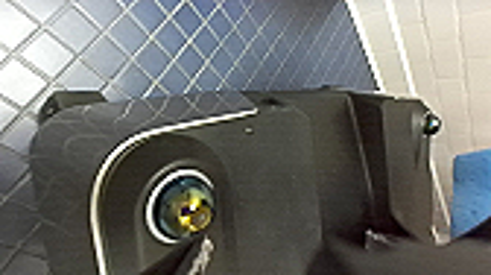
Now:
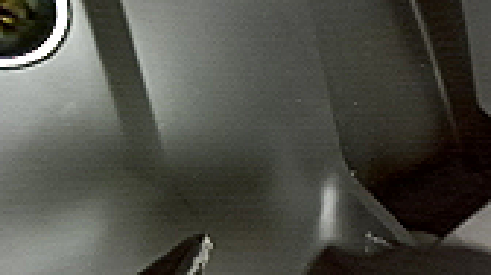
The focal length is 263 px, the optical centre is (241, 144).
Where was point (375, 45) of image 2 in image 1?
[350, 181]
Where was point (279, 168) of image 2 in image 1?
out of view
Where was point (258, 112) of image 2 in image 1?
[297, 250]
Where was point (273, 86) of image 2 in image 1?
[305, 231]
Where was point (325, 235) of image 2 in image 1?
out of view
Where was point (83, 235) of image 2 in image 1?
out of view
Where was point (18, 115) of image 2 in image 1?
out of view
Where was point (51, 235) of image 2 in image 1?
out of view
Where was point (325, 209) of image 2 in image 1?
out of view
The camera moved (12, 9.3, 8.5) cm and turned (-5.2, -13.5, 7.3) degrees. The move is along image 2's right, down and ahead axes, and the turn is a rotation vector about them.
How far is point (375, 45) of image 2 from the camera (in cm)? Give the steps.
In image 1: (350, 181)
Lens distortion: small
Without the rotation = (350, 181) rotated by (5.2, 13.5, -7.3) degrees = (434, 140)
Parallax in y = 140 − 45 = 95 px
Pixels from centre = 140 − 144 = -4 px
Depth = (focal length × move down − pixels from centre × move ahead) ÷ parallax = (263 × 9.3 − (-4) × 8.5) ÷ 95 = (2445.9 − (-34)) ÷ 95 = 2479.9 ÷ 95 = 26.1 cm
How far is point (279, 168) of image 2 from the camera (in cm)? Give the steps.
In image 1: out of view, so can't triangulate
Estimated depth ≈ 17.4 cm
